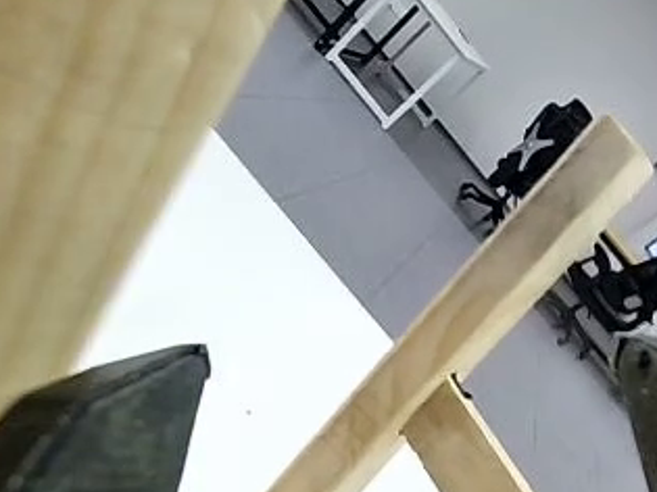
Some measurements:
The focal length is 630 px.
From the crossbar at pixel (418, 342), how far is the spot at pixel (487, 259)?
about 0.034 meters
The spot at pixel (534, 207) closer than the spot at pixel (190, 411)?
nope
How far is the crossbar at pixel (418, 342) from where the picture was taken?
about 0.190 meters
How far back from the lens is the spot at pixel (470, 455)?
about 0.203 meters
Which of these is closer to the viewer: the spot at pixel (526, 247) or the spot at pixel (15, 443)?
the spot at pixel (15, 443)
